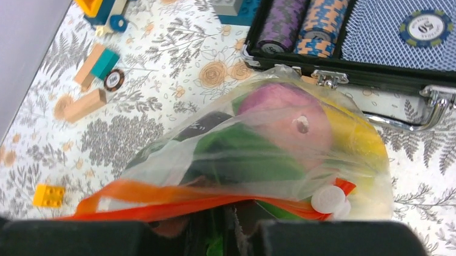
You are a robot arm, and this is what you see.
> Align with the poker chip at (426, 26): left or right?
right
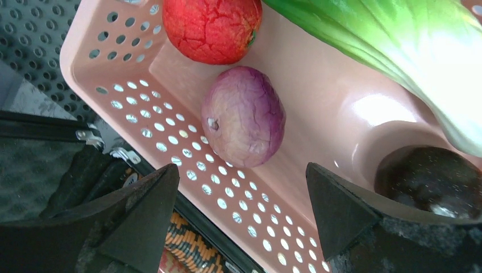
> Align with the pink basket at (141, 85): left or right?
left
